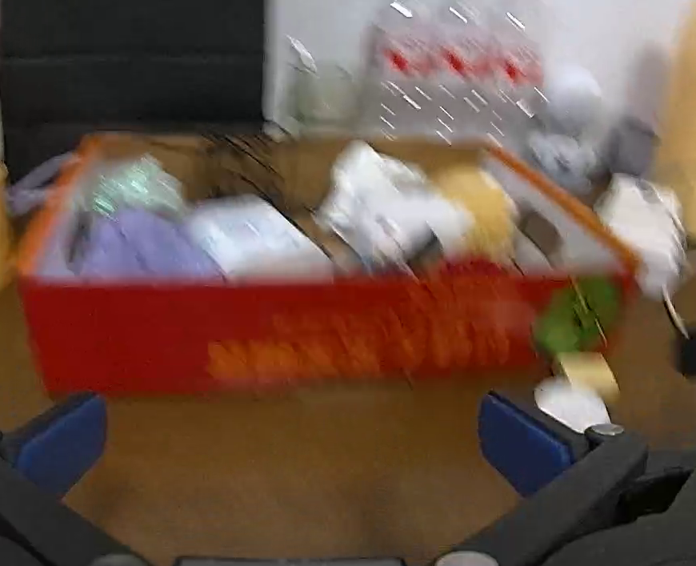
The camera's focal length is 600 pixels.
How far is the red box at (x=298, y=336) from me, looking through this camera?

Approximately 277 millimeters

How far is point (x=602, y=334) from me, looking through this camera?

Approximately 325 millimeters

How far is point (x=406, y=142) from me, looking through this camera?

Approximately 482 millimeters

